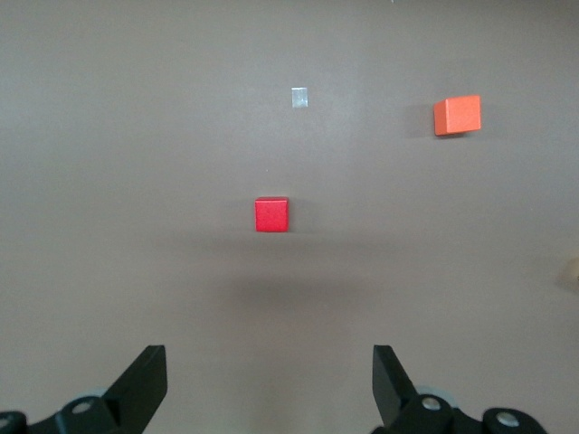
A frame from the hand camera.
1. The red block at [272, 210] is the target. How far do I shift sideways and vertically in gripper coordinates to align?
2.0 centimeters to the left, 4.6 centimeters up.
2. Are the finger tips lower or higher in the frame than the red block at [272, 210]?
Lower.
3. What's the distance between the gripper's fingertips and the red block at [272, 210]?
37.9 centimeters.
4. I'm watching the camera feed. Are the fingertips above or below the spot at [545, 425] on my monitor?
Above.
